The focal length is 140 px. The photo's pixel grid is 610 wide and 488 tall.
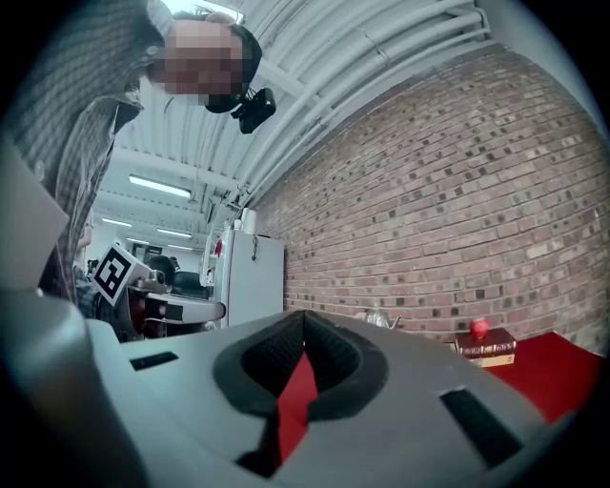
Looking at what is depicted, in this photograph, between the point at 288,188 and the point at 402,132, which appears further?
the point at 288,188

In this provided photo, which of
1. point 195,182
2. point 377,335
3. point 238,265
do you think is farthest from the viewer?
point 195,182

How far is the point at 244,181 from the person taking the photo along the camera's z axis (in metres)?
1.859

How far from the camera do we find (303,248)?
124.7 cm

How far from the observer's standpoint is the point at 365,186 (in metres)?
0.872

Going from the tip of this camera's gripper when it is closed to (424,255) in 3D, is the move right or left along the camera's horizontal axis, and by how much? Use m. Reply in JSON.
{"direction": "right", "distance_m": 0.571}

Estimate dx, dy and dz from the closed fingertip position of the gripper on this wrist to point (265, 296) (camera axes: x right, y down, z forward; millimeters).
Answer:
(-320, 411, 1031)

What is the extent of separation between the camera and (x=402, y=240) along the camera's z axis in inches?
25.82

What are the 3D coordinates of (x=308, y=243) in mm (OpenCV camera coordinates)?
(31, 18, 1208)

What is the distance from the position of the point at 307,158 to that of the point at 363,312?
152.8 centimetres

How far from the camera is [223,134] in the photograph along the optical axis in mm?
1482

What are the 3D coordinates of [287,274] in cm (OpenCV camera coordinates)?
(-16.7, 31.6, 136.7)

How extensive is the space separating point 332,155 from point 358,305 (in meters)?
1.202

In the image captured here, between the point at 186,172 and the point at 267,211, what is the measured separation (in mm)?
1530

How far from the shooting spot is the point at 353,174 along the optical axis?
0.962 metres

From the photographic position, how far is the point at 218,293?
102.0 centimetres

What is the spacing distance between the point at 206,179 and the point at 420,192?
9.118ft

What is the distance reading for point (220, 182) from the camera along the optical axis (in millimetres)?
2174

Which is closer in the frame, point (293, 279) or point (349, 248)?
point (349, 248)

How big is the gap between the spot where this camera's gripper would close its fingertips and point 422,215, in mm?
784

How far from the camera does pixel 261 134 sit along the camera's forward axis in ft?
5.093

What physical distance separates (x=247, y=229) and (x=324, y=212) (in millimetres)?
677

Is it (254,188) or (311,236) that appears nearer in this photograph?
(311,236)

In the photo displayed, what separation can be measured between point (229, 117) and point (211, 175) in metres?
1.099

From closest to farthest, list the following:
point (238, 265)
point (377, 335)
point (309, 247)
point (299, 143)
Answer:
point (377, 335)
point (238, 265)
point (309, 247)
point (299, 143)

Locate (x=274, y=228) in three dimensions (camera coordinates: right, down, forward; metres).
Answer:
(-0.375, -0.161, 1.740)

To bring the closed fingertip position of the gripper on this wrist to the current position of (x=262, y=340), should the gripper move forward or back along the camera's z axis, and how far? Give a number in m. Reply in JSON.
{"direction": "back", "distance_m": 0.047}
